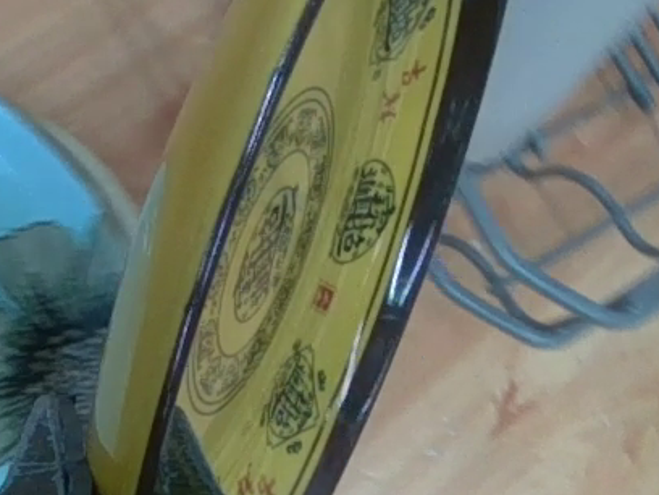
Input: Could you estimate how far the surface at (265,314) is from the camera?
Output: 190 millimetres.
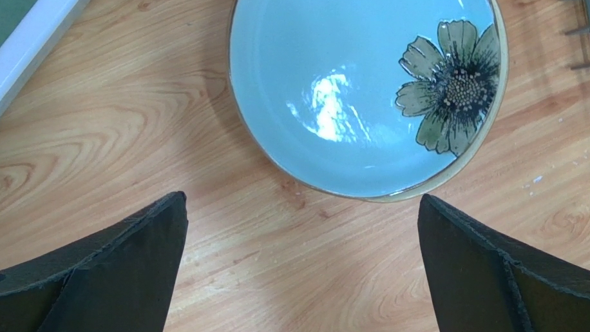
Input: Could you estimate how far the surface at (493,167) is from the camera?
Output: 342 millimetres.
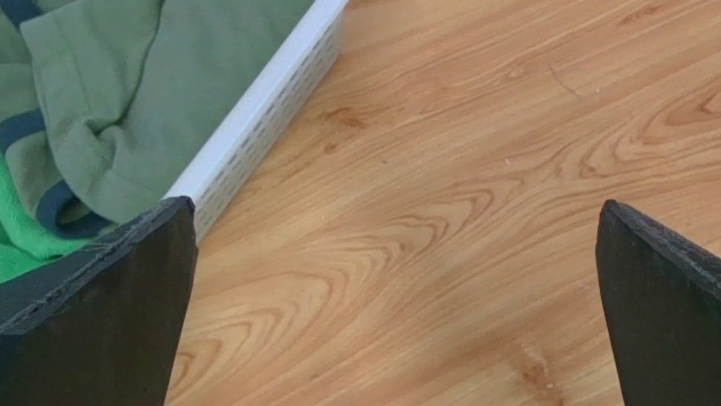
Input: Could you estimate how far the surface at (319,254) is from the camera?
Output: 417 millimetres.
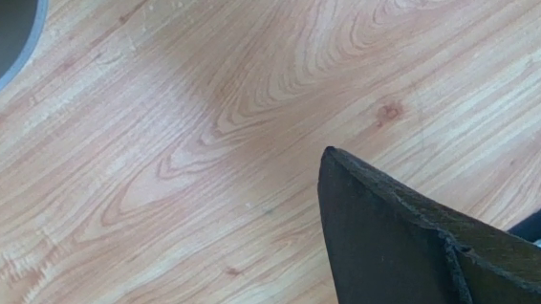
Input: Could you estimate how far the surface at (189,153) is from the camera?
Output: 348 millimetres.
